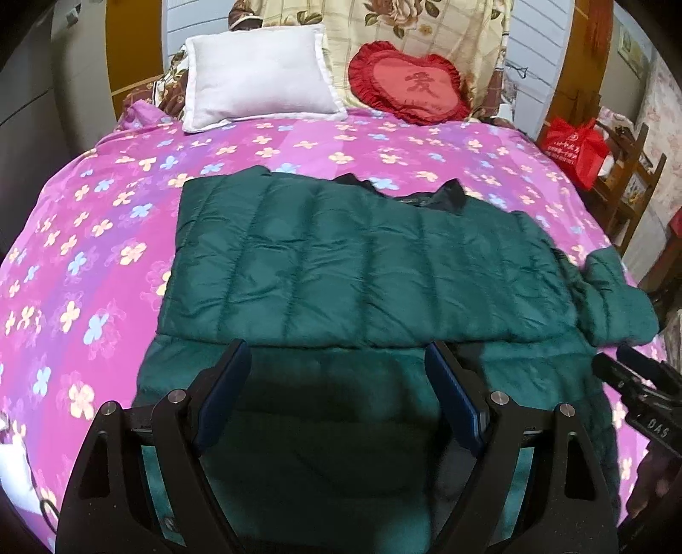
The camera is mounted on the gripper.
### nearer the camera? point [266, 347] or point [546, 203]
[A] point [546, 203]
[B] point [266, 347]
B

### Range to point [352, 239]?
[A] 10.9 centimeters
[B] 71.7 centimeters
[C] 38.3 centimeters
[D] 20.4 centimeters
D

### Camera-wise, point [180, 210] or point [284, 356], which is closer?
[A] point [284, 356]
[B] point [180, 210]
A

